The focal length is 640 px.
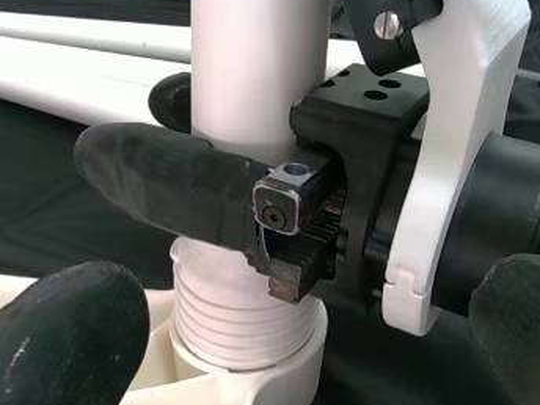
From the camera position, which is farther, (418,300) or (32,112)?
(32,112)

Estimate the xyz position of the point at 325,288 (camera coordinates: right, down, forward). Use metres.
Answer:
(0.015, 0.023, 0.169)

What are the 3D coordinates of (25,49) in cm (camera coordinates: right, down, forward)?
(-16.7, -10.4, 44.1)

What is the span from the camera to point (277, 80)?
0.16 metres

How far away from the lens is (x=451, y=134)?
13.9 centimetres

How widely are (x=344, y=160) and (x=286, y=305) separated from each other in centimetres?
5.8

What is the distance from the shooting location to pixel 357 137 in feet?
0.50

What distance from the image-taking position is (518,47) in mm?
147

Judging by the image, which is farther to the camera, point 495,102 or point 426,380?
point 426,380

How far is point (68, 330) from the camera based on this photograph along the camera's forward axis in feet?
0.24

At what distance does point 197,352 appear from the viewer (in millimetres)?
203

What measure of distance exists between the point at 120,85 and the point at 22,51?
10.3 cm

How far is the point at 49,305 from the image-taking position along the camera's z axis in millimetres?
76

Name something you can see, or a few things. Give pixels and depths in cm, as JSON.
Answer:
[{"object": "corner socket", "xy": [261, 386], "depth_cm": 20.1}]

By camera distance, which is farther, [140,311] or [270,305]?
[270,305]

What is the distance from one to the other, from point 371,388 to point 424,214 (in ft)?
0.39

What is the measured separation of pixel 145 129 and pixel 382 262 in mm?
69

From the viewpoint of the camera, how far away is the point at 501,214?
0.472 feet
